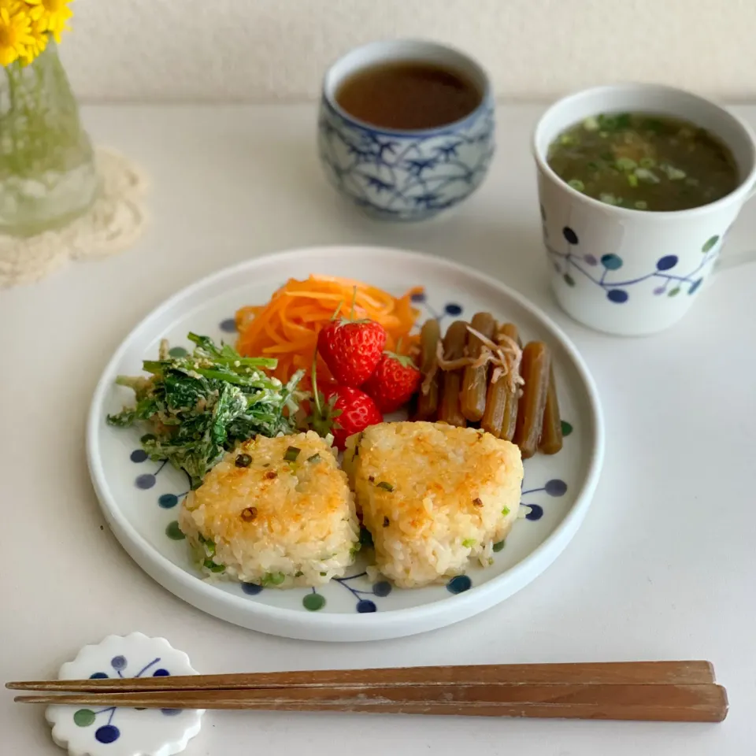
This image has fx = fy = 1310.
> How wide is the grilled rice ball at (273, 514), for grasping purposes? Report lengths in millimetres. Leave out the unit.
63
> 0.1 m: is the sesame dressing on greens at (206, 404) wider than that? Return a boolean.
false
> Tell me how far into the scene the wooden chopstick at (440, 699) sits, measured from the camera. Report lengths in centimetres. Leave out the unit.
44.6
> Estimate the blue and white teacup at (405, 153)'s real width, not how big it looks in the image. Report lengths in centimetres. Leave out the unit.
8.1
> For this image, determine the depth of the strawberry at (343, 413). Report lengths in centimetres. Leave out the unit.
51.4
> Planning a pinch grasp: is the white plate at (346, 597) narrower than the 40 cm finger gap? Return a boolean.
true
